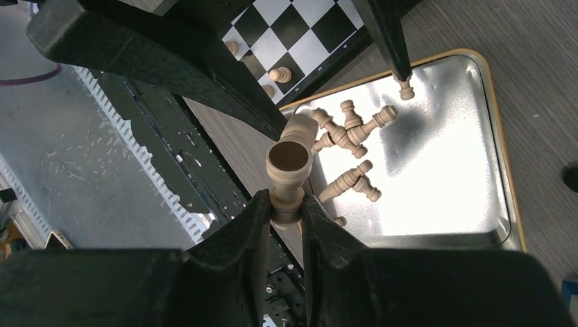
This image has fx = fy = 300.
Question: What depth would a depth sensor at the camera report for the surface at <287, 133>? Tell me briefly.
Answer: Roughly 5.3 inches from the viewpoint.

Question: What depth would a depth sensor at the camera report for the surface at <28, 100>? Tell me briefly.
Answer: Roughly 21.5 inches from the viewpoint.

Question: What depth would a depth sensor at the camera report for the surface at <25, 118>? Tell me briefly.
Answer: Roughly 22.2 inches from the viewpoint.

Question: What depth would a depth sensor at the camera report for the surface at <23, 66>? Tell me briefly.
Answer: Roughly 20.7 inches from the viewpoint.

